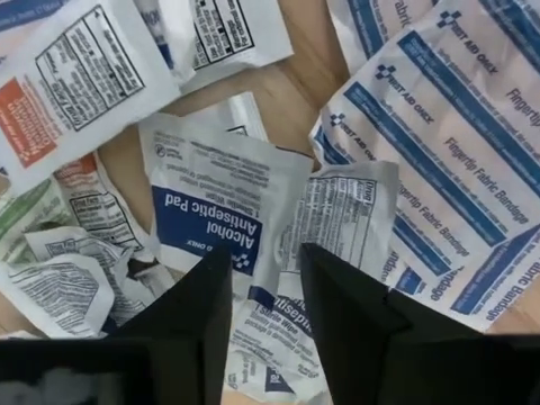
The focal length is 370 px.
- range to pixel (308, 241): 12 centimeters
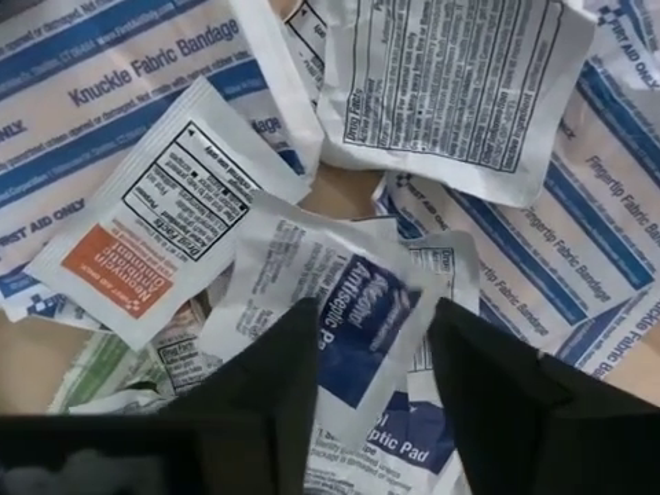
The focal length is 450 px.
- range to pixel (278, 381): 7 centimeters
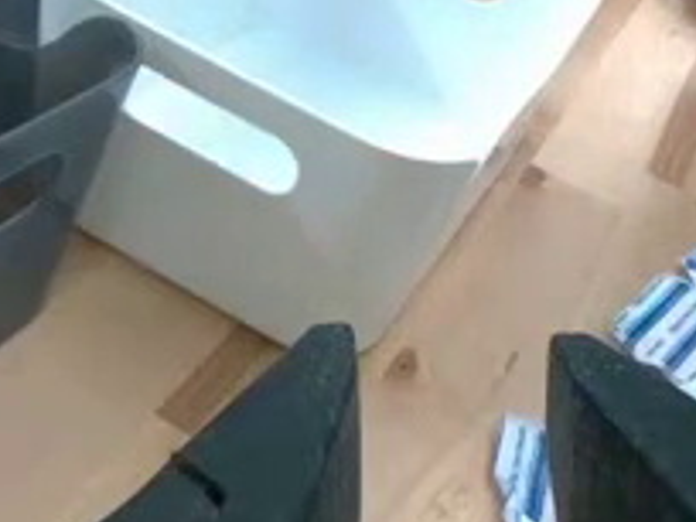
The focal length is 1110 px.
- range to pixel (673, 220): 48 centimeters
